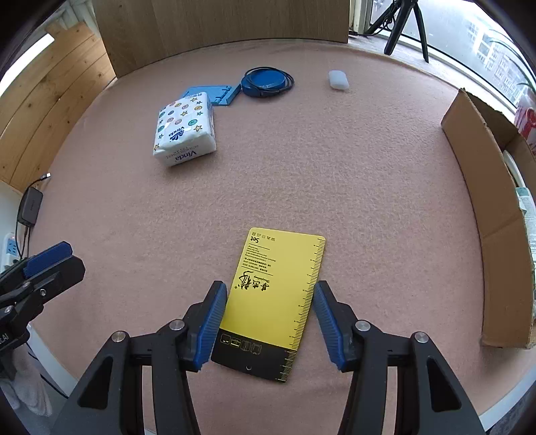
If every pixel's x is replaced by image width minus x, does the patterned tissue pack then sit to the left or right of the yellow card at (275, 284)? Right.
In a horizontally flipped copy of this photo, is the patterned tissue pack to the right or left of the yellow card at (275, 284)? Right.
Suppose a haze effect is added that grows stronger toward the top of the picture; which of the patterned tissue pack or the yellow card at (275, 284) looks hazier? The patterned tissue pack.
